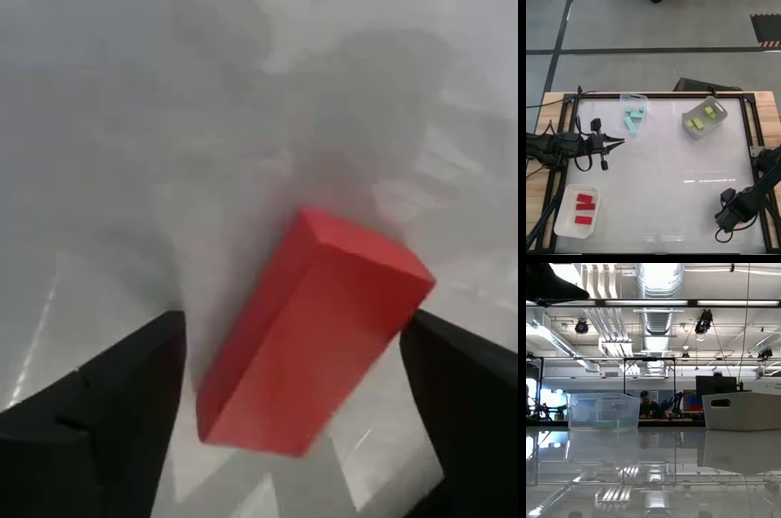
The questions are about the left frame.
- What does the red block at (233, 403) measure lengthwise?
A. 13 mm
B. 29 mm
C. 63 mm
D. 135 mm
- C
- narrower than 44 mm, the red block at (233, 403)?
A. Yes
B. No
- A
